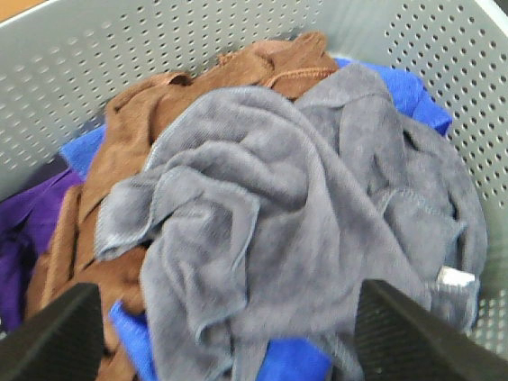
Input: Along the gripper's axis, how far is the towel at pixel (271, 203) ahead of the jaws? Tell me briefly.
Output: 6.4 in along the approach axis.
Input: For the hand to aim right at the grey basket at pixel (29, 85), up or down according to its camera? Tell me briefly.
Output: Up, in the camera frame.
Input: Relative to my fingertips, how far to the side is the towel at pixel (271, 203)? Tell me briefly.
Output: Maybe 1.2 in right.
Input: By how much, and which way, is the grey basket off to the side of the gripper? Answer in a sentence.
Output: That's 4.3 in left.
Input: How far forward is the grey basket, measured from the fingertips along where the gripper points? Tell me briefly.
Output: Still 6.1 in.
